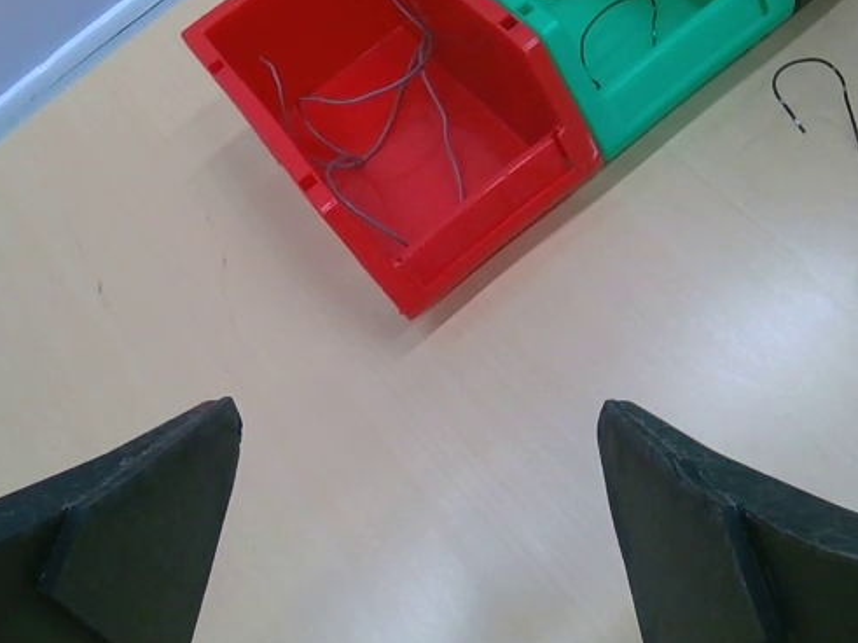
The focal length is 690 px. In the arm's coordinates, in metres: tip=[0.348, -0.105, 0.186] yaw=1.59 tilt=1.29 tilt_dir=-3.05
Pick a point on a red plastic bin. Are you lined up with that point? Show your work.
Red plastic bin: at (320, 14)
Where the gripper would land if lowered straight down: (523, 519)
Error right in the image ≈ -0.089 m
Error up in the image ≈ 0.261 m
Image right, in the arm's axes = (cos(yaw), sin(yaw)) = (cos(1.59), sin(1.59)) = (-0.019, 1.000)
Image up, in the arm's axes = (-sin(yaw), cos(yaw)) = (-1.000, -0.019)
Move = error right * image right + error up * image up = -0.089 * (-0.019, 1.000) + 0.261 * (-1.000, -0.019) = (-0.259, -0.094) m
Goal = tip + move = (0.348, -0.105) + (-0.259, -0.094) = (0.089, -0.199) m
Length of the move = sqrt((-0.259)^2 + (-0.094)^2) = 0.276 m
Lined up (within 0.02 m)? 0.276 >= 0.02, so no
